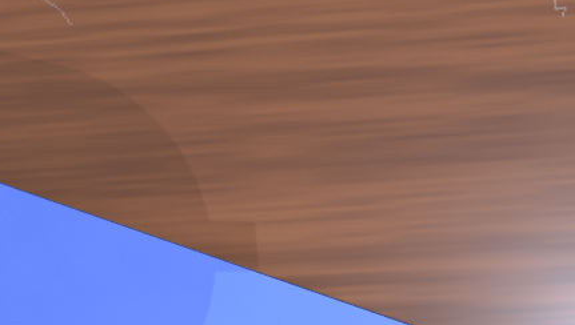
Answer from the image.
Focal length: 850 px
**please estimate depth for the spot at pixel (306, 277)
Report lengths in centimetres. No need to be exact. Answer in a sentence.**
The camera sees the spot at pixel (306, 277) at a depth of 21 cm.

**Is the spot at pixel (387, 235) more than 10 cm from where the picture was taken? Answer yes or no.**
yes

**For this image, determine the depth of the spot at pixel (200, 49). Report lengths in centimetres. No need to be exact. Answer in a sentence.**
From where the picture was taken, the spot at pixel (200, 49) is about 21 cm away.

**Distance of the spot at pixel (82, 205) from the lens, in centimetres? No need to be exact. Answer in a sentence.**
In camera coordinates, the spot at pixel (82, 205) has a depth of 21 cm.

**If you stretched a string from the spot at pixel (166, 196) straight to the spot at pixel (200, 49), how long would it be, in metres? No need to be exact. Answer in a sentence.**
The 3D distance between the spot at pixel (166, 196) and the spot at pixel (200, 49) comes to 0.04 m.

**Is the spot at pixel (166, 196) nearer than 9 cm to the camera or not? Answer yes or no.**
no

